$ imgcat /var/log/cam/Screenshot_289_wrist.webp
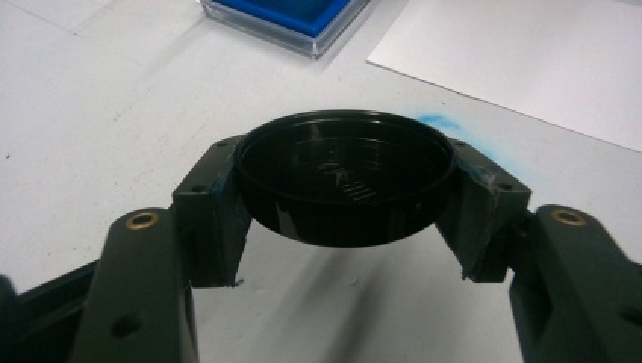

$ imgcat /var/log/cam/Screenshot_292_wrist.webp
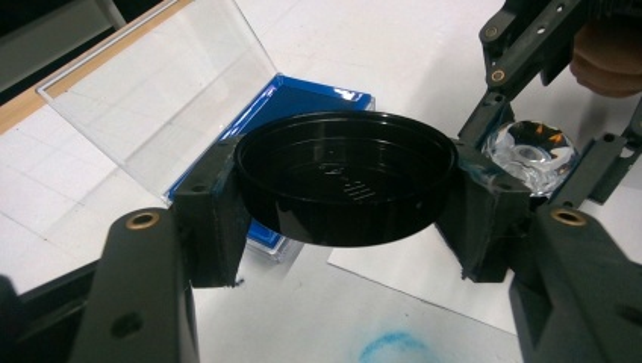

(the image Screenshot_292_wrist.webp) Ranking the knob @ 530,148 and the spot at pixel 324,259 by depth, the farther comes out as the spot at pixel 324,259.
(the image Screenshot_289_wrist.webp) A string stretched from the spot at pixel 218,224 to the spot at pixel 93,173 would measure 12cm.
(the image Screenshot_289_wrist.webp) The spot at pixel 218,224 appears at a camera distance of 7cm.
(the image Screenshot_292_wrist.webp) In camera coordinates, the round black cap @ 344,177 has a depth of 9cm.
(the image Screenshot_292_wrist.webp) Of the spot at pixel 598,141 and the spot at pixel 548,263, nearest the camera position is the spot at pixel 548,263.
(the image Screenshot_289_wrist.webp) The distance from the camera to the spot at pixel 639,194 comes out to 13cm.
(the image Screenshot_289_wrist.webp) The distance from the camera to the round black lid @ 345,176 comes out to 9cm.
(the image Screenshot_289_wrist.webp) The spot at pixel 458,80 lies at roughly 17cm from the camera.
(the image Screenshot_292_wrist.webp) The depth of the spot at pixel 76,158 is 26cm.
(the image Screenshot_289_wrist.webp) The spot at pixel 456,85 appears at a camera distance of 17cm.
